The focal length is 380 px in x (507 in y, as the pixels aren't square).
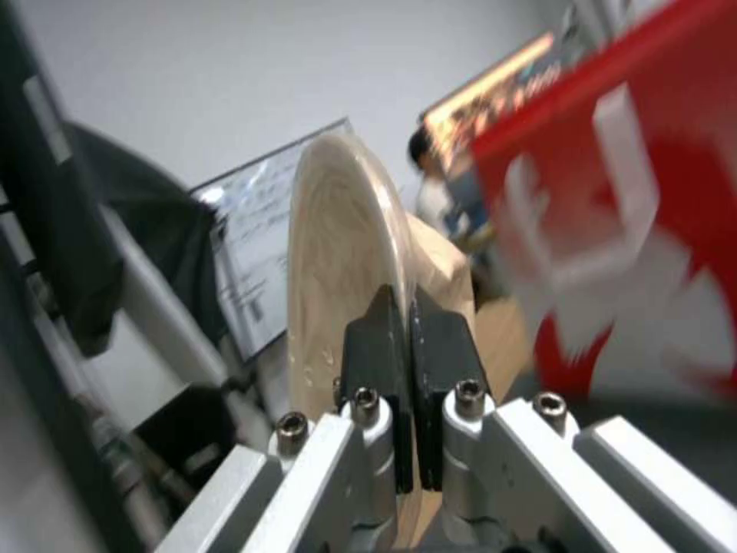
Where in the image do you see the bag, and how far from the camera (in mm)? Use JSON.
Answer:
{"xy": [614, 215], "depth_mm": 348}

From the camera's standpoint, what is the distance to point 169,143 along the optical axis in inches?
94.46

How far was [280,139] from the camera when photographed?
9.264 ft

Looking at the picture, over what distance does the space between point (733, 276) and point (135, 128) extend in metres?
2.76

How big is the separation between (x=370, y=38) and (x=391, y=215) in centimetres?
374.0

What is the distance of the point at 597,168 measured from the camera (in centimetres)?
34.2

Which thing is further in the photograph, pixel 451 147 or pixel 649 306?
pixel 451 147

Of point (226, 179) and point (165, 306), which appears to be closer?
point (165, 306)

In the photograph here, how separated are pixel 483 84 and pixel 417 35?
8.791 ft

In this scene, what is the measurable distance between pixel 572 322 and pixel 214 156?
255.7 cm

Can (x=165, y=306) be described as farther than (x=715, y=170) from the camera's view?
Yes

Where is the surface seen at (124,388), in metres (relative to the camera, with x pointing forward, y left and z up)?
(2.210, 1.443, -0.460)

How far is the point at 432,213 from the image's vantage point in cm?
212.8

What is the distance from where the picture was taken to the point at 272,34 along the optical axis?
9.562 feet

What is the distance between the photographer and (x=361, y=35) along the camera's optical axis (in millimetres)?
3416

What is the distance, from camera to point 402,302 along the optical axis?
0.415ft

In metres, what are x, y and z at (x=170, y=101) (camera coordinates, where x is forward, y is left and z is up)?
(2.436, 1.298, 0.906)

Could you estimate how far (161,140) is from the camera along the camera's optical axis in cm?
237.6

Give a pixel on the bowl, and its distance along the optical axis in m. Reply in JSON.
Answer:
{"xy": [338, 261], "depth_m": 0.187}
